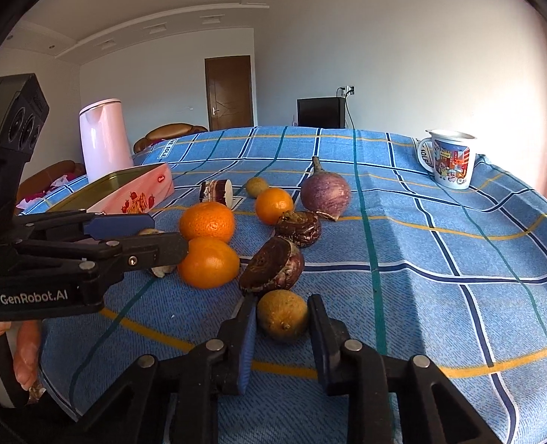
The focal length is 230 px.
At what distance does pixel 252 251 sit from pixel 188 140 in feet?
1.583

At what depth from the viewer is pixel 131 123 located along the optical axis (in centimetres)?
341.1

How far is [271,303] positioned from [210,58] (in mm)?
4761

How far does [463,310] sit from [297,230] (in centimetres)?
13.6

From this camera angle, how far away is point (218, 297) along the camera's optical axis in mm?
136

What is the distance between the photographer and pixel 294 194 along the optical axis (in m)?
0.280

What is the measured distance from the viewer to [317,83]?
6.414ft

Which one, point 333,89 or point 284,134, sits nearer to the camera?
point 284,134

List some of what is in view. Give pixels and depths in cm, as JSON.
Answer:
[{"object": "small yellow-brown fruit", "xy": [283, 315], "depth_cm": 9.7}, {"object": "pale pink kettle", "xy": [103, 140], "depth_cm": 40.8}]

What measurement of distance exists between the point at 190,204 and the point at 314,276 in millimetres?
188

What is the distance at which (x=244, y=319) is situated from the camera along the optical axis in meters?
0.090

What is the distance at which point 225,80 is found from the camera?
3754mm

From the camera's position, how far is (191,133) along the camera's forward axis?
3452mm

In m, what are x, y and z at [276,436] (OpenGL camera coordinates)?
(0.000, -0.083, -0.060)

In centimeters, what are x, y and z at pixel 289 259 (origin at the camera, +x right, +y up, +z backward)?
(0.8, -2.0, -12.1)

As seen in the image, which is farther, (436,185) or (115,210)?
(436,185)

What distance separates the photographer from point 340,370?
63 mm

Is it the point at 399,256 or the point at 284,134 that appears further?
the point at 284,134
